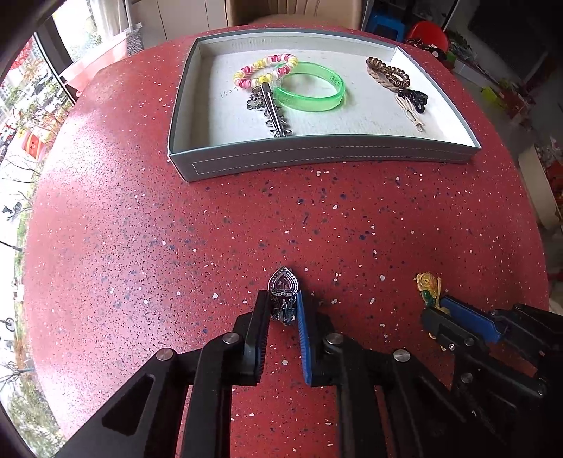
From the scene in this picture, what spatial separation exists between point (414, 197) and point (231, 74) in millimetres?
215

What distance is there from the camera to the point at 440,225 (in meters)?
0.148

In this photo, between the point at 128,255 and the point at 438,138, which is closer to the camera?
the point at 128,255

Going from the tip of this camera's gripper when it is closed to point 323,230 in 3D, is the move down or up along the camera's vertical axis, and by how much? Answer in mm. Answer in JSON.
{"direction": "up", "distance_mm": 41}

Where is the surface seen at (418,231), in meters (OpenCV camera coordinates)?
(0.104, -0.007, 0.145)

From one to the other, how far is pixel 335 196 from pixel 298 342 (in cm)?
10.0

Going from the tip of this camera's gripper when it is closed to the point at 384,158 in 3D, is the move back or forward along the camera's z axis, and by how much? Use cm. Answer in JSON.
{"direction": "forward", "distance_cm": 2.2}

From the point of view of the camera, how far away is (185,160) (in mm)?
116

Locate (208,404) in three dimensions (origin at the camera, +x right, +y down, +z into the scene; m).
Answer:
(-0.020, 0.044, 0.044)

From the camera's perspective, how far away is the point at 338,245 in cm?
13.7

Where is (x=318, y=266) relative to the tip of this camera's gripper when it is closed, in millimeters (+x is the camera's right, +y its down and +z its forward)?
(22, -19, 2)

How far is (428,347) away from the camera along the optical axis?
0.398 feet

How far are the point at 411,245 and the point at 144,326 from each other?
195mm

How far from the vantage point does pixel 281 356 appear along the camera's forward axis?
117 mm

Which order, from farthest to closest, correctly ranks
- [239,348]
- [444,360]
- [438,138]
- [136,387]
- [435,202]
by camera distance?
[438,138] > [435,202] > [444,360] > [239,348] > [136,387]

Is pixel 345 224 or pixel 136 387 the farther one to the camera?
pixel 345 224

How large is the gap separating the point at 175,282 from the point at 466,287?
0.745 feet

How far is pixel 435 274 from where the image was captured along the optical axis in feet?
0.448

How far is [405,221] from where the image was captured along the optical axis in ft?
0.478

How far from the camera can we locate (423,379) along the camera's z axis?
5.0cm

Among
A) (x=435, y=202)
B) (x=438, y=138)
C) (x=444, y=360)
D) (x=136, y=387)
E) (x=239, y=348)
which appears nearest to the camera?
(x=136, y=387)

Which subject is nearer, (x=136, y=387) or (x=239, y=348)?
(x=136, y=387)

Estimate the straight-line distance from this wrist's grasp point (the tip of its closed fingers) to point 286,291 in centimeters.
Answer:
1.0

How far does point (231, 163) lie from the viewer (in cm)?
13.1

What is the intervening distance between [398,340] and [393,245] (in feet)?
0.219

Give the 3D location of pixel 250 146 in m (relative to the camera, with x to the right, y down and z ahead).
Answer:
(-0.019, -0.055, 0.117)

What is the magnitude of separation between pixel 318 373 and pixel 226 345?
0.113 feet
